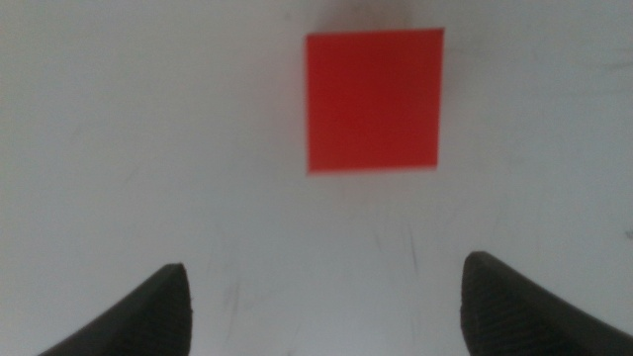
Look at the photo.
> How far does the cube lie from the point of view of this shot (cm)? Just the number.
16.5
> Grasp planning: width of the cube (cm)? Just the number.
5.0
